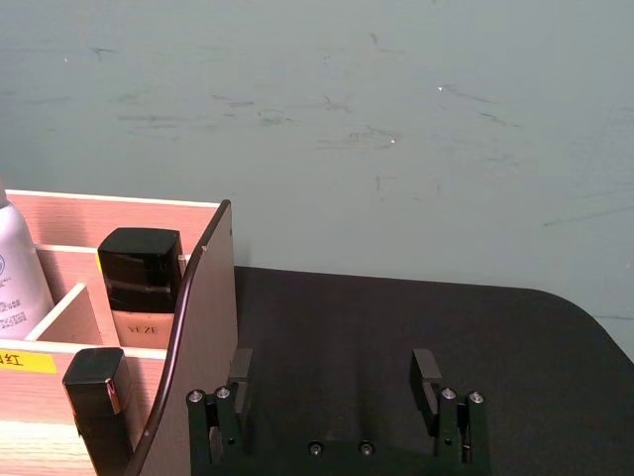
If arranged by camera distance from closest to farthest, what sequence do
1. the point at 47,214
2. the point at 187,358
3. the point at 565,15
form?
1. the point at 187,358
2. the point at 47,214
3. the point at 565,15

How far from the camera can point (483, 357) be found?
350 mm

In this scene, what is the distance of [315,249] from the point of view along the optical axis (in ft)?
1.469

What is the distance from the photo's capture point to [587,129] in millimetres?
370

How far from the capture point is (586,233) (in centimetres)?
42.3

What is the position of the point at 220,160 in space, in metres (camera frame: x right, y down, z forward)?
(-0.097, -0.080, 0.402)

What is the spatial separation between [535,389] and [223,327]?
0.262 metres

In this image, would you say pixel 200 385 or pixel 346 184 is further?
pixel 346 184

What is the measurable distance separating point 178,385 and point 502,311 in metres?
0.339

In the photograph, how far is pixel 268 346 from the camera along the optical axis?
342 mm

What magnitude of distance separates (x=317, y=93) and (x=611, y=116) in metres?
0.278

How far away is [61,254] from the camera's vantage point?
0.778 ft

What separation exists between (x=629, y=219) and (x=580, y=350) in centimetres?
16.0

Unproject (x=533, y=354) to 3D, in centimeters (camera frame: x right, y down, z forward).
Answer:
(20.2, 10.7, 35.7)

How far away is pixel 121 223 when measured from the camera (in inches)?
11.15

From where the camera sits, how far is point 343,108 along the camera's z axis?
0.371m

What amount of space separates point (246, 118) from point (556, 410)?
37.0cm

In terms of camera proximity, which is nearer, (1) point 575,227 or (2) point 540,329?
(2) point 540,329

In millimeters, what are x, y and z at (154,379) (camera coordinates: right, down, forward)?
(-83, 73, 200)

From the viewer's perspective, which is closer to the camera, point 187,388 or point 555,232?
point 187,388

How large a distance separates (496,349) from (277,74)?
32.5cm

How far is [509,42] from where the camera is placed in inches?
13.29

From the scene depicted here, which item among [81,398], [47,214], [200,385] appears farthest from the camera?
[47,214]
